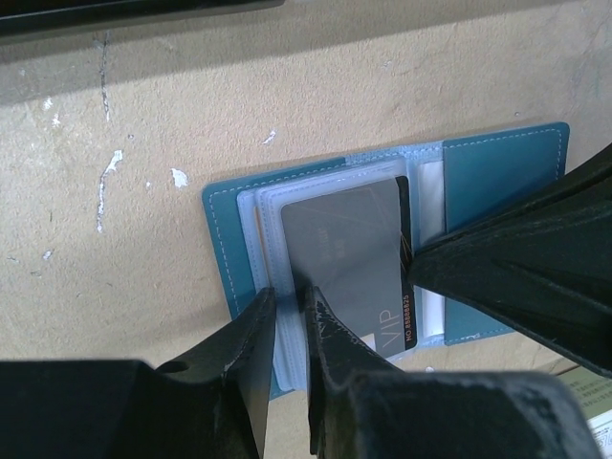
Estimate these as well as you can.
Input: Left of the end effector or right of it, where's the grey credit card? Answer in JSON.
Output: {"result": "right"}
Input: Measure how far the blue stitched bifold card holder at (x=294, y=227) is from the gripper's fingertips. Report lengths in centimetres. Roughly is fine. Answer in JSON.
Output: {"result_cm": 3}
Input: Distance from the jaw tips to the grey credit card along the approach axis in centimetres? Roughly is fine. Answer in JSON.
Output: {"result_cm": 2}
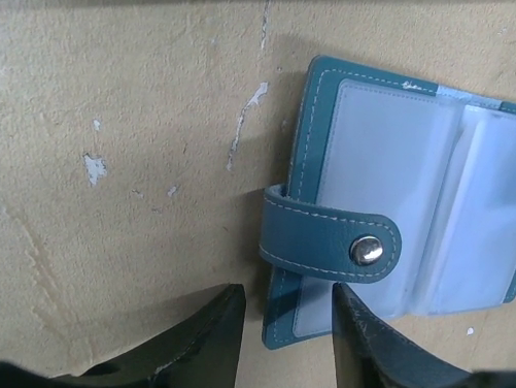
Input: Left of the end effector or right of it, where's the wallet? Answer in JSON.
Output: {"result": "right"}
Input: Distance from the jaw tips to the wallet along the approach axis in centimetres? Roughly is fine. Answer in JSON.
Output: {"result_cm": 3}
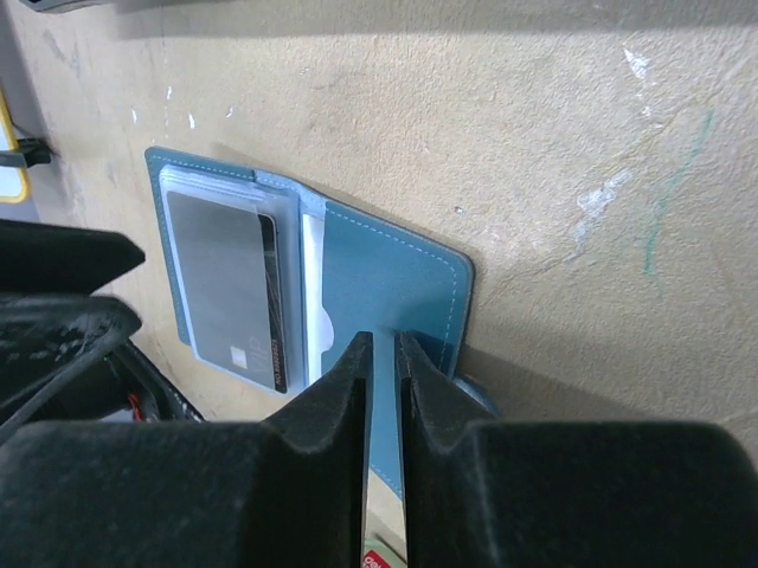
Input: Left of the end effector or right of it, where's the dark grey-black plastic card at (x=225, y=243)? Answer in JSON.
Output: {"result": "left"}
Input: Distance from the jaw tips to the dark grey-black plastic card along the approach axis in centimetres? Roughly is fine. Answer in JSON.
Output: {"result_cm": 5}
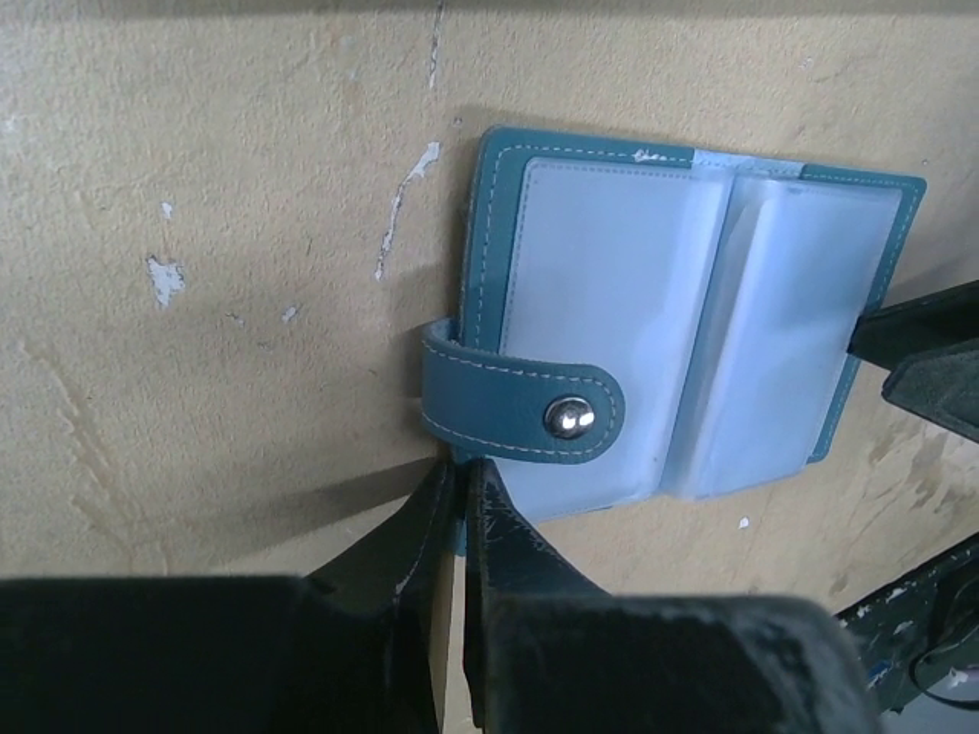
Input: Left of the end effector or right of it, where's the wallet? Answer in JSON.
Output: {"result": "right"}
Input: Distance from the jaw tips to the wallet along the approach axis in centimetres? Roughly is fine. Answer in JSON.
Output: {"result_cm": 3}
